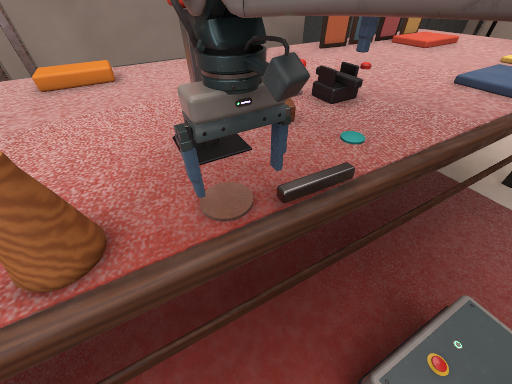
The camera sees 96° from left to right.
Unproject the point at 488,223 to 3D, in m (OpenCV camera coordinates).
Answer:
(1.265, 0.171, 1.255)

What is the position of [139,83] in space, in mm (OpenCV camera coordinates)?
(-399, -372, 790)

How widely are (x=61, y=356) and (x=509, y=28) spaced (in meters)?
4.041

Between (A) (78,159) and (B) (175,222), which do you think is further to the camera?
(A) (78,159)

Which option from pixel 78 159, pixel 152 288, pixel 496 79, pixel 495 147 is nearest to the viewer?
pixel 152 288

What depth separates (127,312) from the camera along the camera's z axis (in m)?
0.260

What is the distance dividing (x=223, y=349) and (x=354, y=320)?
511mm

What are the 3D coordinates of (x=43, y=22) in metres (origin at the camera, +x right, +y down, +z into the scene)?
(-1.492, -1.190, 1.620)

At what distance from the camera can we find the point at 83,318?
0.785ft

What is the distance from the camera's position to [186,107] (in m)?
0.226

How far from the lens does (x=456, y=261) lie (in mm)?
1086

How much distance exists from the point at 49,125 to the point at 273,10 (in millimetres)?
666

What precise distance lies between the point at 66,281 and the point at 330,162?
413 mm

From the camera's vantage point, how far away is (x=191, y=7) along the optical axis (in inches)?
7.33

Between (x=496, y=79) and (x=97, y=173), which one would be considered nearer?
(x=97, y=173)

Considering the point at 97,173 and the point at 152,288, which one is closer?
the point at 152,288

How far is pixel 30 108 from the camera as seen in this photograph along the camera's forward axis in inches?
25.03

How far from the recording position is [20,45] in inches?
48.50

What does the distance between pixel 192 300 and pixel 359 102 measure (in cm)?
95.1

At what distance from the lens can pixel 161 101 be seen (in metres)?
0.663

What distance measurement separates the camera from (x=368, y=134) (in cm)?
50.4

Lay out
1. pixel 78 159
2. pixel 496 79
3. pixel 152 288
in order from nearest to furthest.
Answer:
pixel 152 288
pixel 78 159
pixel 496 79

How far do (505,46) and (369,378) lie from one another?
5.466ft
